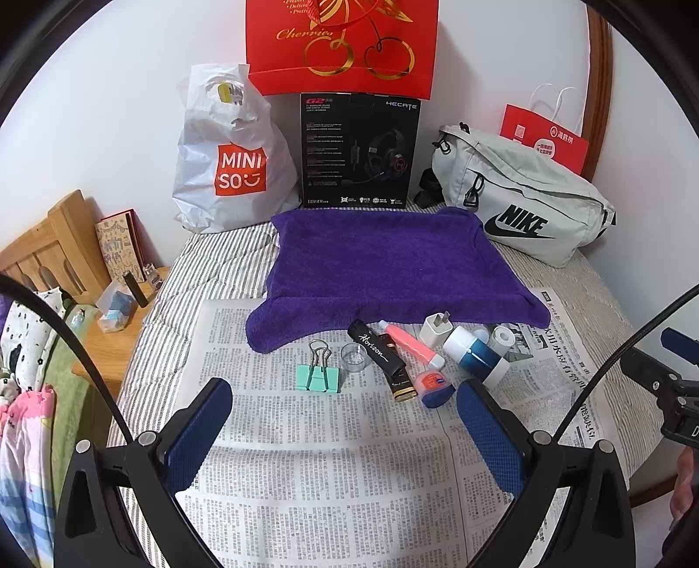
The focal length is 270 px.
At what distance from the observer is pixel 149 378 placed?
24.8cm

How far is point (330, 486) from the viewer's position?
0.610ft

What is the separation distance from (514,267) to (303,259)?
14.34 inches

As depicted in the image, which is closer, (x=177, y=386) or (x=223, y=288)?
(x=177, y=386)

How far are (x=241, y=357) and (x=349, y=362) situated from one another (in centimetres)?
11.9

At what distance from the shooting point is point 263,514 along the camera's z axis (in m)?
0.165

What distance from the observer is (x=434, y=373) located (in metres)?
0.252

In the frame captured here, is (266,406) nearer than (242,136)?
Yes

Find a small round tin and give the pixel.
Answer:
(433, 386)

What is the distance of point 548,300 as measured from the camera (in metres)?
0.341

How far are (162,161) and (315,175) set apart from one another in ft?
1.301

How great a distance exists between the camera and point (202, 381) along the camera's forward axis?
0.251 m

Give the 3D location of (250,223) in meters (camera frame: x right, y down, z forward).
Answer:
(-0.174, -0.146, 0.457)

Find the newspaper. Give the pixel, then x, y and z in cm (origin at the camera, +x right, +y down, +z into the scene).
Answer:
(306, 472), at (-3.3, 14.3, 19.3)

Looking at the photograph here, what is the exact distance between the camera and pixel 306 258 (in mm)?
375

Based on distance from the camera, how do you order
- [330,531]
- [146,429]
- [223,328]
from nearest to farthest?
[330,531]
[146,429]
[223,328]

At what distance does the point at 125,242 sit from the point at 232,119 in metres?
0.540

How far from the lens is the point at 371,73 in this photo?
1.020ft

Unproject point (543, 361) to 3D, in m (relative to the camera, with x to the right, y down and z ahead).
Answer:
(0.259, 0.075, 0.275)
